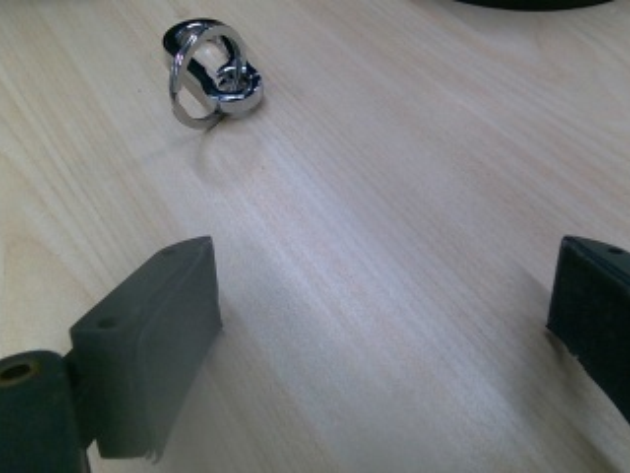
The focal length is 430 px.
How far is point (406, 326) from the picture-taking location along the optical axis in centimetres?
10.1

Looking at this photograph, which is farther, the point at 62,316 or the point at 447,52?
the point at 447,52

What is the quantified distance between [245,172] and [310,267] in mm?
36

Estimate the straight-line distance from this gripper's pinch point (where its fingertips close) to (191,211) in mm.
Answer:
54

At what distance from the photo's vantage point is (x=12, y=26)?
166mm

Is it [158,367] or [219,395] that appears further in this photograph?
[219,395]

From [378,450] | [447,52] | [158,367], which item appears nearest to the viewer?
[158,367]

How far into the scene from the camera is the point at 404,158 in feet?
0.408

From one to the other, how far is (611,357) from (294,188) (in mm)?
85

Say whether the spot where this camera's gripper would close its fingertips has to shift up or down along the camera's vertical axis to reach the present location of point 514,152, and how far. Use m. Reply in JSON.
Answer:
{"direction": "up", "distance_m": 0.031}

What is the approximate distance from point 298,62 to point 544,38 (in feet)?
0.288

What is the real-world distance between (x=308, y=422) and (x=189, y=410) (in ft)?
0.086

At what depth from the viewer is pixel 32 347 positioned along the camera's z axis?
0.106m

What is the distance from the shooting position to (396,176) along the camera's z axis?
0.399ft

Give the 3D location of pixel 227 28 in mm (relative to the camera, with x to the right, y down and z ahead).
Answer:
(-27, -64, 134)

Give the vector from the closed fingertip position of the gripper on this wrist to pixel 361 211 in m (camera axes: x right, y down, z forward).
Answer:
(-0.005, -0.013, 0.006)

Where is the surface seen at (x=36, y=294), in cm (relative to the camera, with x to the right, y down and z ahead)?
(-6.9, 1.5, 11.2)

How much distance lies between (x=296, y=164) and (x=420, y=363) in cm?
6.5

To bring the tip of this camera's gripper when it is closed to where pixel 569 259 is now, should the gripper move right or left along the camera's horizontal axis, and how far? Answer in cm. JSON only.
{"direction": "right", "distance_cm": 3.1}

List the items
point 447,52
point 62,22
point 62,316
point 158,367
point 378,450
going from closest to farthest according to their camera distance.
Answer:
1. point 158,367
2. point 378,450
3. point 62,316
4. point 447,52
5. point 62,22

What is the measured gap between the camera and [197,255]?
0.082m

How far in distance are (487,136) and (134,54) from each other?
0.124 m

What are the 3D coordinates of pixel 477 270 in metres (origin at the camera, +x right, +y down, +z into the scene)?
(0.041, 0.009, 0.106)

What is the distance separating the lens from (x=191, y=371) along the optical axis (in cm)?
7.9

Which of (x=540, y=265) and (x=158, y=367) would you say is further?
(x=540, y=265)

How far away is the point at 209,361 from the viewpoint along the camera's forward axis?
0.330 ft

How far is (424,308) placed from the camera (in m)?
0.102
